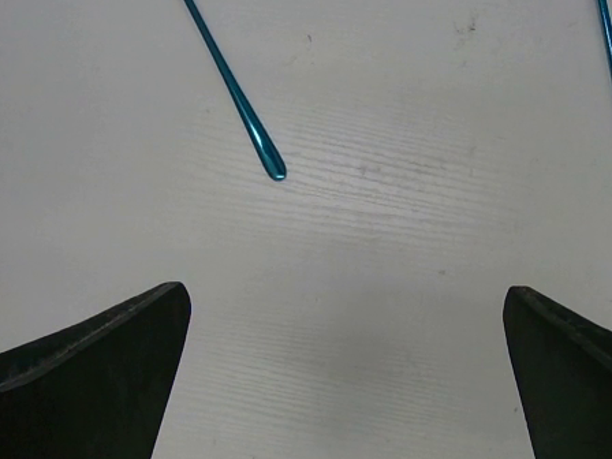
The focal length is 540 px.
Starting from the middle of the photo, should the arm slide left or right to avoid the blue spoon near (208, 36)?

right

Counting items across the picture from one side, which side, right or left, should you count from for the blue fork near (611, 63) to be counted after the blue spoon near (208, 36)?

left

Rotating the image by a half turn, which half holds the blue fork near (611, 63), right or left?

left

